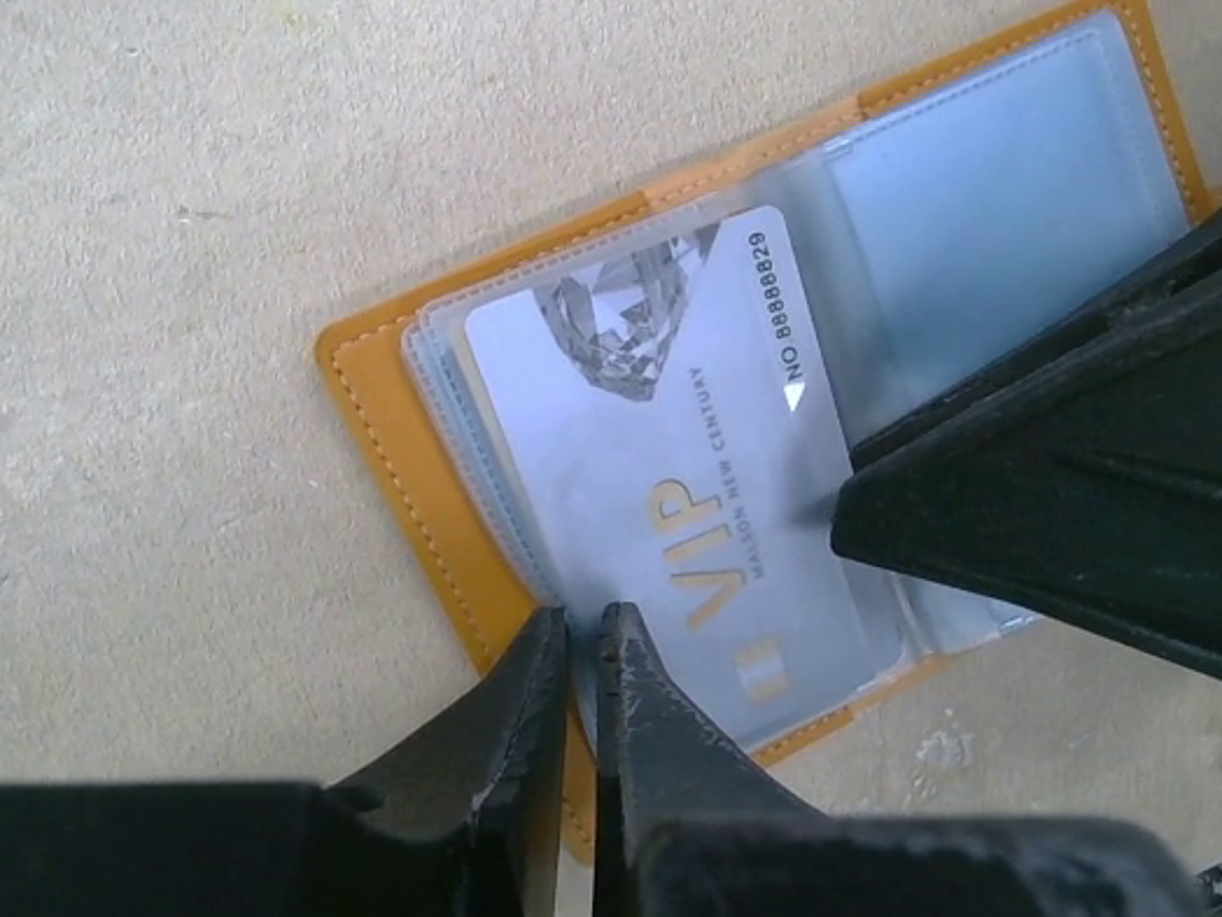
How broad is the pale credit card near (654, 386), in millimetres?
Close to 53 millimetres.
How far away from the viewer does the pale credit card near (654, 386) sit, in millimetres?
It's roughly 145 millimetres from the lens.
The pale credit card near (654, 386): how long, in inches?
About 3.5 inches.
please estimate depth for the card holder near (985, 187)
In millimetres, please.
Around 157 millimetres.
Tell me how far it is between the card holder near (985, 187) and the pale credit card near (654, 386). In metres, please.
They're about 0.069 metres apart.
